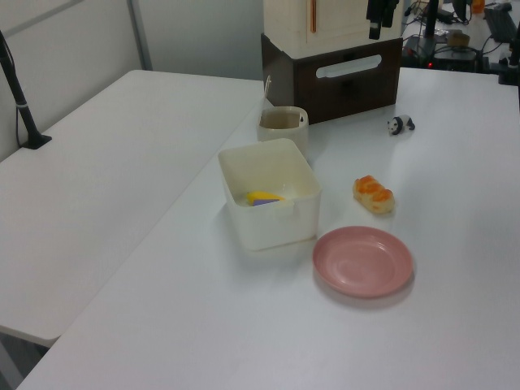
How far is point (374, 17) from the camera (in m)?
1.002
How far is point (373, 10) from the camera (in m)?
1.022
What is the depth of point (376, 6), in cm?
98.9
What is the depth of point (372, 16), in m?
1.004
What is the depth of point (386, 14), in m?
1.100
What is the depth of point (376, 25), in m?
1.024
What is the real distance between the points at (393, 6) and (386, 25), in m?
0.044
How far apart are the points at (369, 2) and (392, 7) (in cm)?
12.2
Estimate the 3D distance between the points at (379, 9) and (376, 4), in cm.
1.1
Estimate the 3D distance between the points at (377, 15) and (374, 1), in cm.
2.7
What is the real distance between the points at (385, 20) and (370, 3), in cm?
13.1
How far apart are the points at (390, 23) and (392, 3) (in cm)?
4.6
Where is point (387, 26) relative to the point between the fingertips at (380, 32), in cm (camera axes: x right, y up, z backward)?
2.3, 2.4, -2.8
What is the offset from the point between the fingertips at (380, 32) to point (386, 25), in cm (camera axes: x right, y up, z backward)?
2.0, 2.6, -2.9
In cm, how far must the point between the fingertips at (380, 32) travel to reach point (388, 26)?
4.4
